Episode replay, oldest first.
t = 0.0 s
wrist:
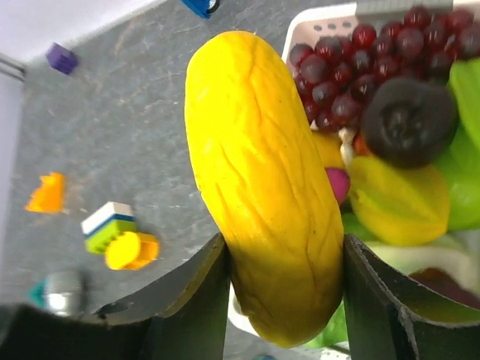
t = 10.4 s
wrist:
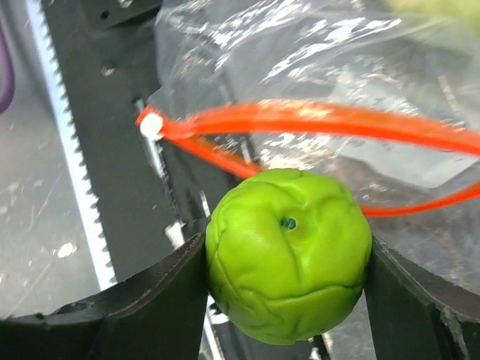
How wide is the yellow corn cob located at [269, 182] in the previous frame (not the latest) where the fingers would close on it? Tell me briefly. Best guess: 43 mm.
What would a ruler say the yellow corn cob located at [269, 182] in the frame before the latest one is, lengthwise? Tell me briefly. Estimated 114 mm.
